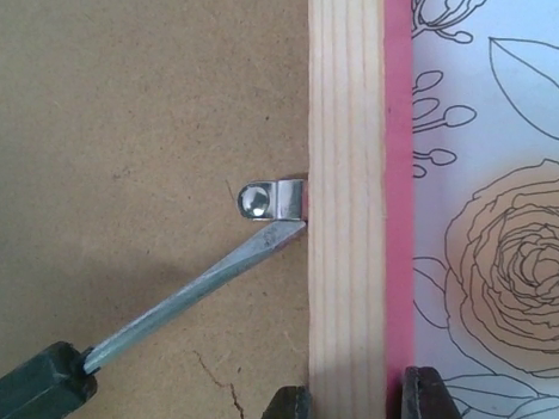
Q: How far is the point at (51, 416) from me, looking through this camera? In centimeters, please. Just the number.
A: 9.0
Q: How far is the clip at (272, 198) from me, looking through this camera? In centimeters, please. Just the number.
A: 9.7
Q: How far is the crack at (235, 401) from me, looking through this camera? In centimeters, please. Just the number.
A: 10.7
